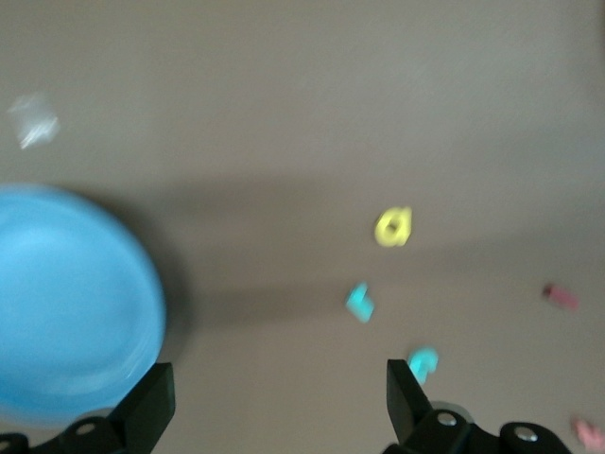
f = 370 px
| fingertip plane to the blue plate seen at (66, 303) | 5.6 inches |
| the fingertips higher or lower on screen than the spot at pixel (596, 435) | higher |
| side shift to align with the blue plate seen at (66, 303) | 7.5 inches left |
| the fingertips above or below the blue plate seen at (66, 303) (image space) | below |
